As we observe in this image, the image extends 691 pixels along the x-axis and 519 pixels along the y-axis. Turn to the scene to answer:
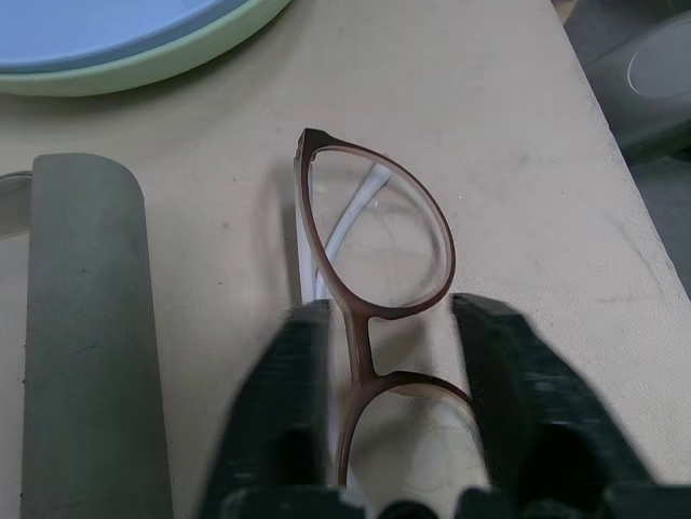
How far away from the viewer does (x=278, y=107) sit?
143 mm

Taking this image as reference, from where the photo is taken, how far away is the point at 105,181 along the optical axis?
0.108 meters

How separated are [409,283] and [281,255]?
0.038m

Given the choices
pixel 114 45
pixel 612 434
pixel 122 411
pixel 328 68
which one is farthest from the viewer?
pixel 328 68

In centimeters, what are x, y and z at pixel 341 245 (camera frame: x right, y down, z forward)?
(-0.1, -0.5, 12.7)

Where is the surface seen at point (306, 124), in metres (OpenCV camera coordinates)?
(-0.013, -0.045, 0.141)

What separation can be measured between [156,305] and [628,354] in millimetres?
130

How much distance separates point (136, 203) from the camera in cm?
11.1

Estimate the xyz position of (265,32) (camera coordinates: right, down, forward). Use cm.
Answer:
(-3.0, -8.4, 15.5)

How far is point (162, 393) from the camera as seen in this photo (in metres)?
0.111

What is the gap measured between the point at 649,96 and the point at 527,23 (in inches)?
6.23

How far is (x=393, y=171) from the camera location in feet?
0.439

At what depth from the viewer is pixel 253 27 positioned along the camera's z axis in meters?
0.137

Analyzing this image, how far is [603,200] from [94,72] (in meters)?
0.155

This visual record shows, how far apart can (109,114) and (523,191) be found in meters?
0.138

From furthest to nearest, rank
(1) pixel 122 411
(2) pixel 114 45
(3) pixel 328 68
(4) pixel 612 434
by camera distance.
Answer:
(3) pixel 328 68 → (2) pixel 114 45 → (1) pixel 122 411 → (4) pixel 612 434

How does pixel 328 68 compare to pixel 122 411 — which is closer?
pixel 122 411

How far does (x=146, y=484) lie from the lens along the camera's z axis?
8.9 cm

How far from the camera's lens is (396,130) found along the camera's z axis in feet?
0.458

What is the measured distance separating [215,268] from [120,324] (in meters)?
0.033

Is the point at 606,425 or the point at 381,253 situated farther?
the point at 381,253

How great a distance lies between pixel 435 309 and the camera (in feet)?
0.390

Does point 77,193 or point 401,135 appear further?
point 401,135
